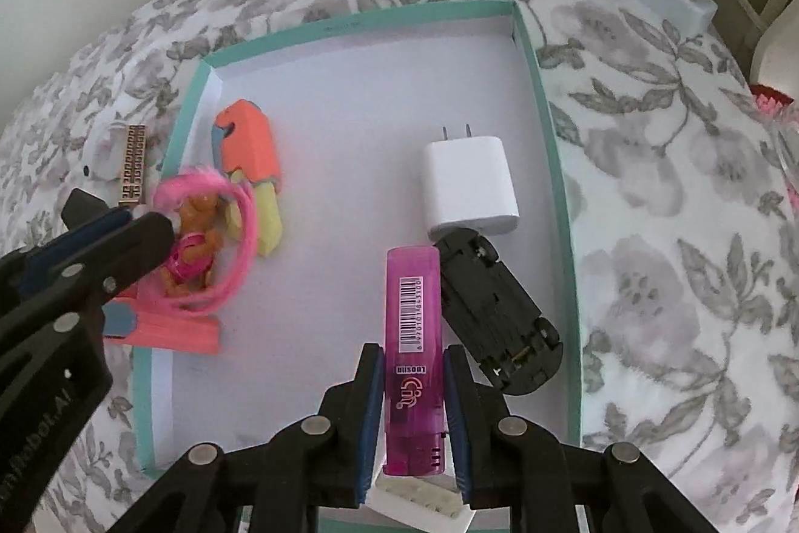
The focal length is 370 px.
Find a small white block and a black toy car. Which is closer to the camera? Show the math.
Small white block: at (423, 505), depth ≈ 12.9 cm
Black toy car: at (496, 314), depth ≈ 14.9 cm
Comparison: 12.9 < 14.9
Closer to the camera: small white block
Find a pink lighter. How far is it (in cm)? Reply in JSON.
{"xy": [411, 351], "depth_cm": 11.9}
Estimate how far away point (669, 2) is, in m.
0.191
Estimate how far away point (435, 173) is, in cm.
16.8
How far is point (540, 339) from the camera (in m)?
0.145
